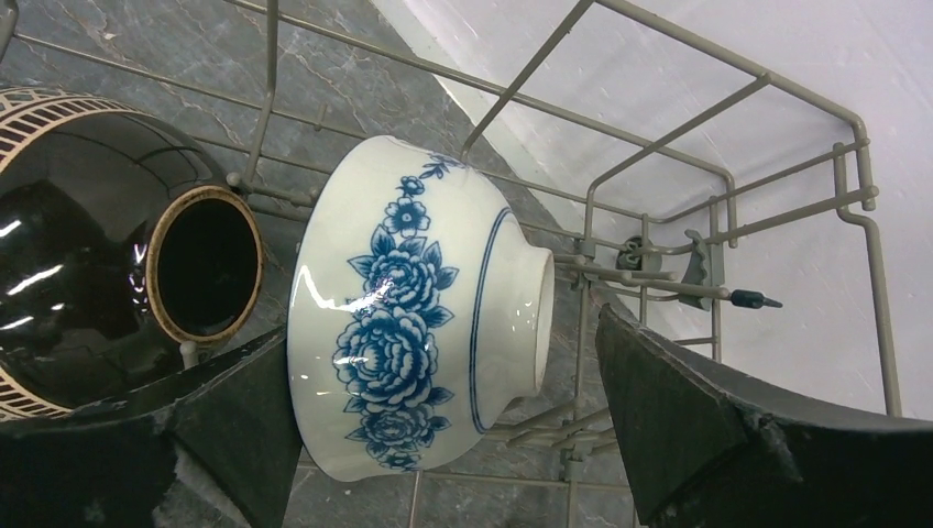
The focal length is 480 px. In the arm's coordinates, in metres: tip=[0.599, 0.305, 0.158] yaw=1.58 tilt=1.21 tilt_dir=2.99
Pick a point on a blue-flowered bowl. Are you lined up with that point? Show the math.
Blue-flowered bowl: at (407, 319)
Going straight down, the gripper lands at: (459, 318)
Error right in the picture ≈ -0.025 m
Error up in the picture ≈ -0.007 m
Picture right, in the arm's axes = (cos(yaw), sin(yaw)) = (cos(1.58), sin(1.58)) = (-0.009, 1.000)
Picture up, in the arm's axes = (-sin(yaw), cos(yaw)) = (-1.000, -0.009)
Move = error right × picture right + error up × picture up = -0.025 × (-0.009, 1.000) + (-0.007) × (-1.000, -0.009) = (0.007, -0.025) m
New position = tip + move = (0.599, 0.305) + (0.007, -0.025) = (0.606, 0.280) m
Length of the move = √(0.007² + (-0.025)²) = 0.026 m
Lined up (within 0.02 m)? 0.026 ≥ 0.02, so no
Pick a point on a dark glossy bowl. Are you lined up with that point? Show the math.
Dark glossy bowl: at (99, 253)
Going straight down, the gripper lands at: (459, 318)
Error right in the picture ≈ -0.099 m
Error up in the picture ≈ 0.013 m
Picture right, in the arm's axes = (cos(yaw), sin(yaw)) = (cos(1.58), sin(1.58)) = (-0.009, 1.000)
Picture up, in the arm's axes = (-sin(yaw), cos(yaw)) = (-1.000, -0.009)
Move = error right × picture right + error up × picture up = -0.099 × (-0.009, 1.000) + 0.013 × (-1.000, -0.009) = (-0.012, -0.099) m
New position = tip + move = (0.599, 0.305) + (-0.012, -0.099) = (0.587, 0.206) m
Length of the move = √((-0.012)² + (-0.099)²) = 0.100 m
Lined up (within 0.02 m)? 0.100 ≥ 0.02, so no
